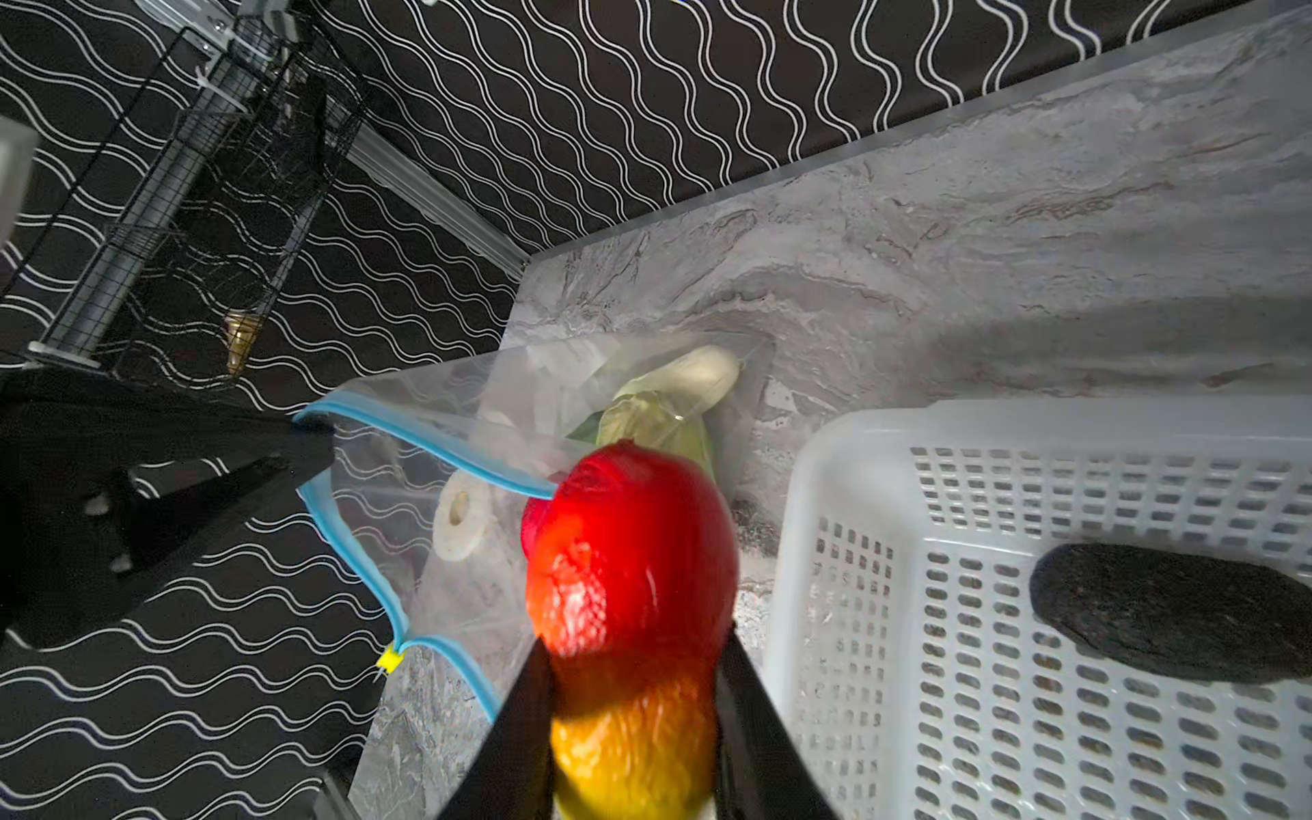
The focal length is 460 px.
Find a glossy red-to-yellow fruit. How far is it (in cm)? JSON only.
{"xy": [635, 551], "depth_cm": 7.9}
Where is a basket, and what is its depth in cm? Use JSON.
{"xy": [950, 713], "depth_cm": 24.3}
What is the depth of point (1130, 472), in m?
0.179
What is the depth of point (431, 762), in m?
0.481
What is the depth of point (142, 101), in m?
0.475
